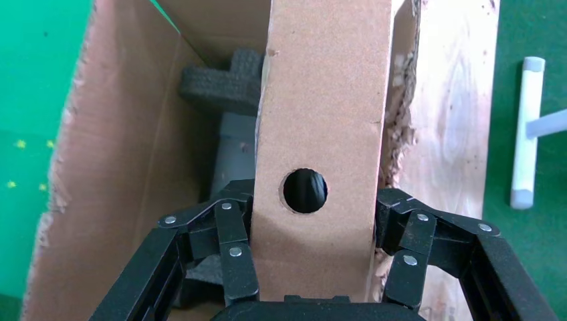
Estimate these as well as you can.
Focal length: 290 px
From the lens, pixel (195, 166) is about 52.4 cm away.
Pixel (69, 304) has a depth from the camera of 30.6 cm.
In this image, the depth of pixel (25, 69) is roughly 53.3 cm.
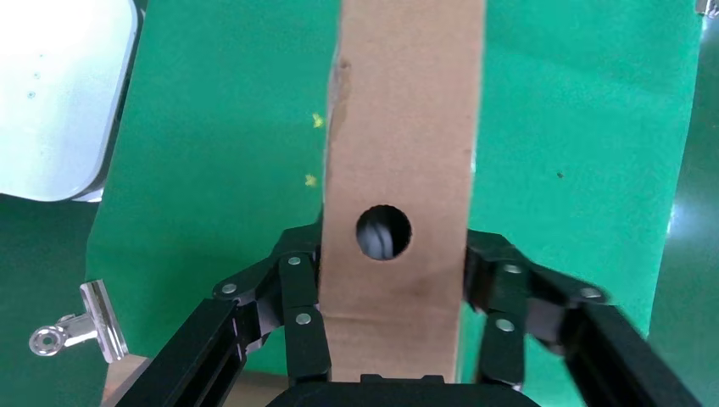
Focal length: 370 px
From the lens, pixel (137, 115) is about 37.7 cm away.
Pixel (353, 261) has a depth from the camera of 12.4 cm.
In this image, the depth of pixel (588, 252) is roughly 42.1 cm.
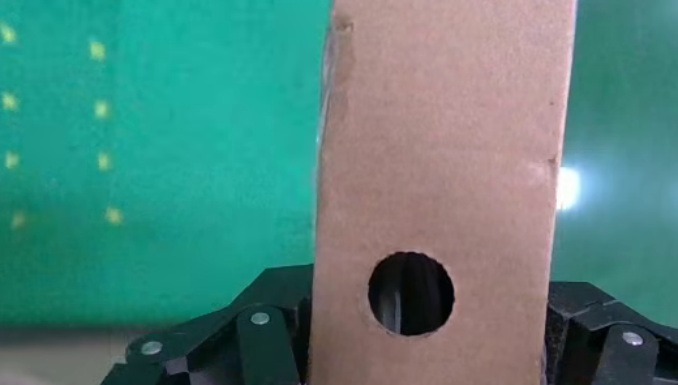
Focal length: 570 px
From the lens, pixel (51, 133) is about 54.7 cm away.
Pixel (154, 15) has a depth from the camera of 59.3 cm.
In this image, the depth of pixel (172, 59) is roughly 59.5 cm.
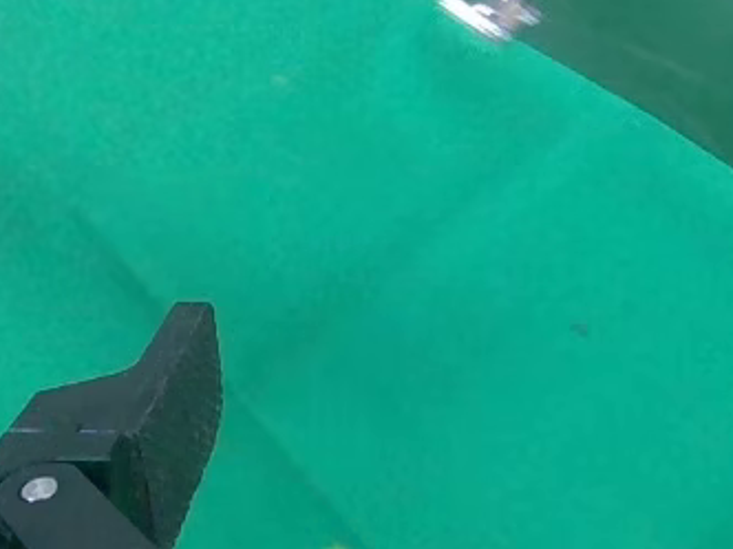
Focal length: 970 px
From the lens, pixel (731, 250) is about 58.8 cm away.
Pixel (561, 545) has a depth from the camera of 53.9 cm.
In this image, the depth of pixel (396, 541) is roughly 57.4 cm.
